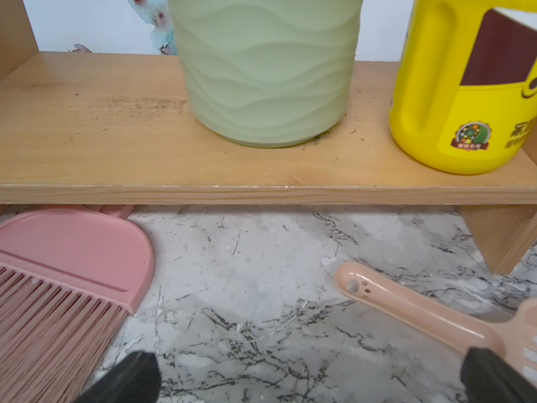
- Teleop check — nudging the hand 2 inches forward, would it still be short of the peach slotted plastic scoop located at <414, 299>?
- yes
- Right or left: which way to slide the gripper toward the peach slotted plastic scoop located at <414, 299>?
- right
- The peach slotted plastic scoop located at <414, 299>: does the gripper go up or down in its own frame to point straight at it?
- down
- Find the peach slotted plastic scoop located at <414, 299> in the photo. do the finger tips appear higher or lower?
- lower
